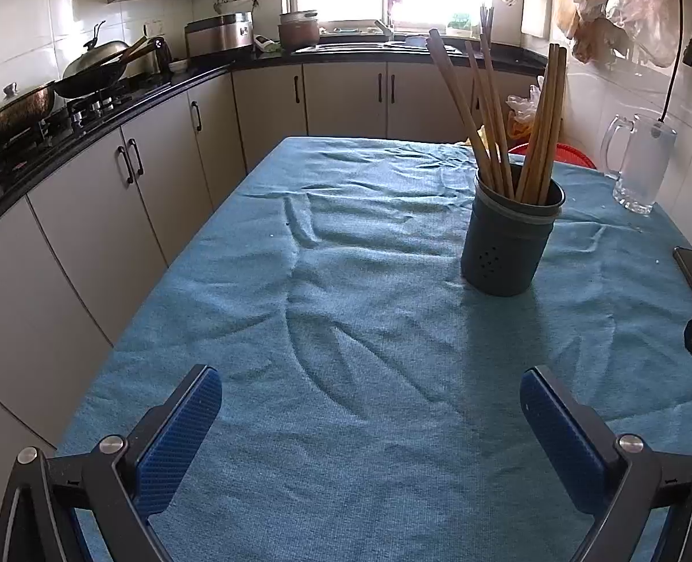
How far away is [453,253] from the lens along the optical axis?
1.174ft

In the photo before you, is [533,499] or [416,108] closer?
[533,499]

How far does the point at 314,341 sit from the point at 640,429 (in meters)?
0.281

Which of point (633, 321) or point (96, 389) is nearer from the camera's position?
point (96, 389)

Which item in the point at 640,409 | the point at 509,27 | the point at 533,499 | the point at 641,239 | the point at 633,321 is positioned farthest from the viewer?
the point at 509,27

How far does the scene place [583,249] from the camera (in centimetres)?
35.5

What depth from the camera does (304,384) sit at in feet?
0.829

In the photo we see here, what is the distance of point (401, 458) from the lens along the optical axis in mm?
206

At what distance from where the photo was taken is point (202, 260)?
0.362 m

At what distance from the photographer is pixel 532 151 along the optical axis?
0.909 ft

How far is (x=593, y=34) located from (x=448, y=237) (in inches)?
38.51

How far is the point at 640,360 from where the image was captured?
23.6 centimetres

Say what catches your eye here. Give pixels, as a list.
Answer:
- lidded pot (13, 110)
- wok (88, 76)

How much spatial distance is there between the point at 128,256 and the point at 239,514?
1.054m

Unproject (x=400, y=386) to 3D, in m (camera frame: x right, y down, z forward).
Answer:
(0.039, 0.078, 0.249)

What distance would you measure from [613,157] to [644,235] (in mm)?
400

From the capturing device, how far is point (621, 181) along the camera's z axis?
1.419 ft

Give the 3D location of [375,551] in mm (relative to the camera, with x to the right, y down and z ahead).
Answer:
(13, 158, 161)
